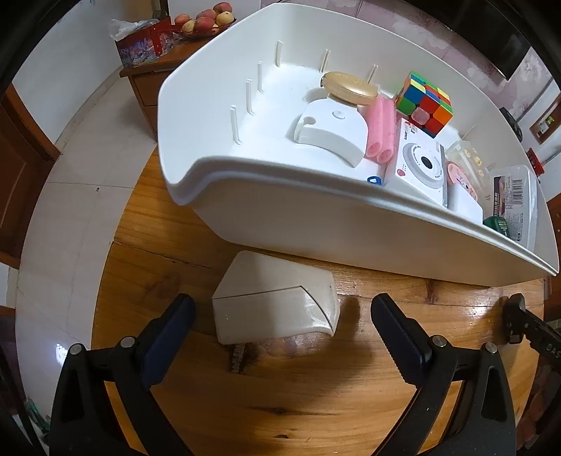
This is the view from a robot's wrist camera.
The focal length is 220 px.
Query: Compute the depth of the surface at (x=111, y=262) in camera coordinates. Tell me briefly.
Result: 111 millimetres or so.
Query: What's the distance from my viewpoint to the surface at (x=396, y=235)? Tell me briefly.
Result: Looks like 64 millimetres.
Query: What's the distance from my viewpoint to the surface at (x=347, y=356)? Tell me briefly.
Result: Maybe 110 millimetres.
Query: From the surface at (x=217, y=348), how far is the surface at (x=347, y=356)? Answer in a sentence.
Result: That's roughly 76 millimetres.
